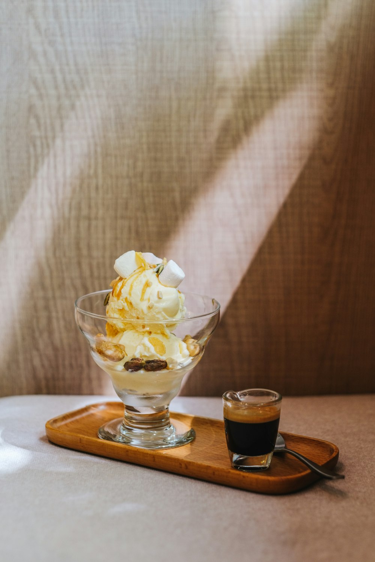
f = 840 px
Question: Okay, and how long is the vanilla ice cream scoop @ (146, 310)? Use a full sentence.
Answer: The estimate for the length of the vanilla ice cream scoop @ (146, 310) is 4.0 inches.

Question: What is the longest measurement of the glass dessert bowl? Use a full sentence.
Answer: Tip to tip, the glass dessert bowl measures about 5.6 inches.

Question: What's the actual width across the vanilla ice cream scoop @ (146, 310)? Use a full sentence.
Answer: The real-world width of the vanilla ice cream scoop @ (146, 310) is close to 2.6 inches.

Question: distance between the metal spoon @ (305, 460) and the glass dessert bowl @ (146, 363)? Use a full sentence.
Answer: The actual distance between the metal spoon @ (305, 460) and the glass dessert bowl @ (146, 363) is close to 5.8 inches.

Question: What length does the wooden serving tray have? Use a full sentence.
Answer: The longest measurement of the wooden serving tray is around 9.2 inches.

